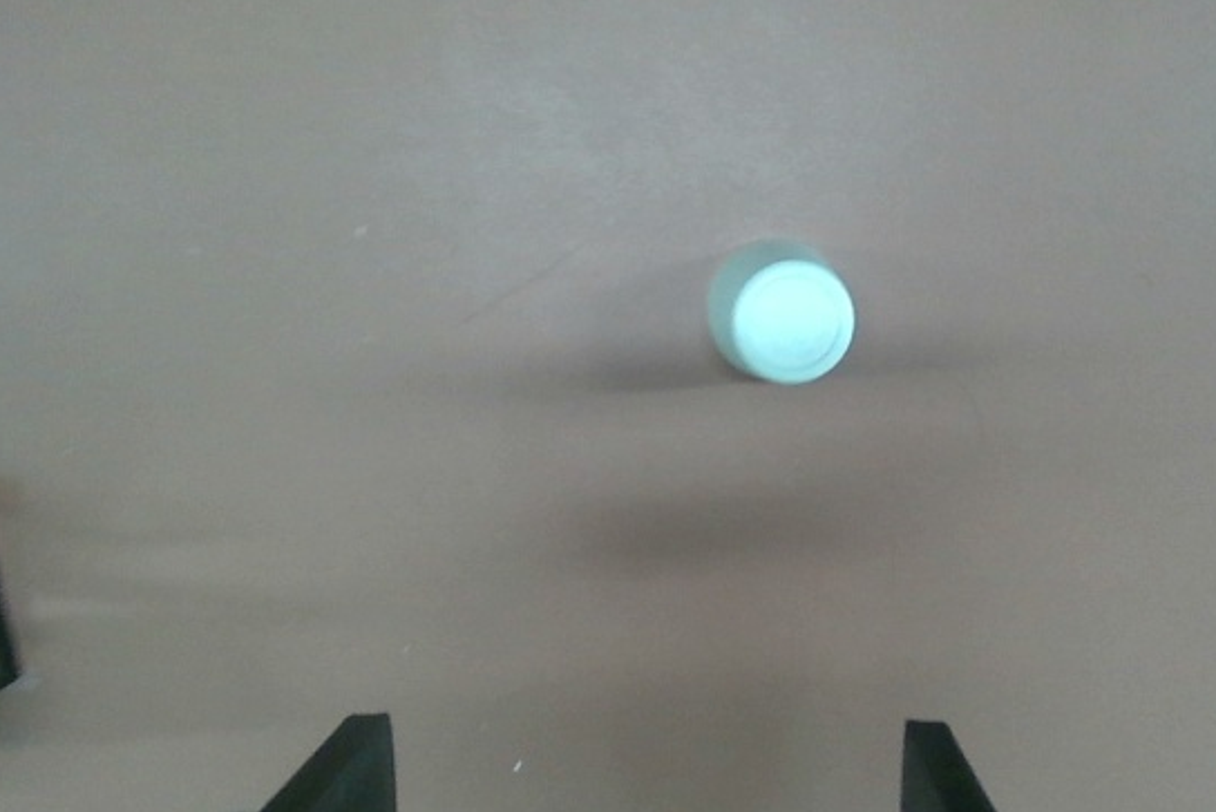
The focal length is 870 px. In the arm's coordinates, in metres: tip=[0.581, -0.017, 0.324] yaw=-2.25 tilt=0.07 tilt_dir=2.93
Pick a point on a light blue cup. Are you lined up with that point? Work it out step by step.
Light blue cup: at (781, 309)
Going straight down, the gripper lands at: (670, 426)
Offset right in the picture ~ 0.053 m
Offset up in the picture ~ 0.068 m
Picture right, in the arm's axes = (cos(yaw), sin(yaw)) = (cos(-2.25), sin(-2.25)) = (-0.628, -0.778)
Picture up, in the arm's axes = (-sin(yaw), cos(yaw)) = (0.778, -0.628)
Move = offset right * picture right + offset up * picture up = 0.053 * (-0.628, -0.778) + 0.068 * (0.778, -0.628) = (0.020, -0.084) m
Target = tip + move = (0.581, -0.017) + (0.020, -0.084) = (0.601, -0.101) m
Length of the move = sqrt(0.020**2 + (-0.084)**2) = 0.086 m
Lined up (within 0.02 m)? 0.086 >= 0.02, so no
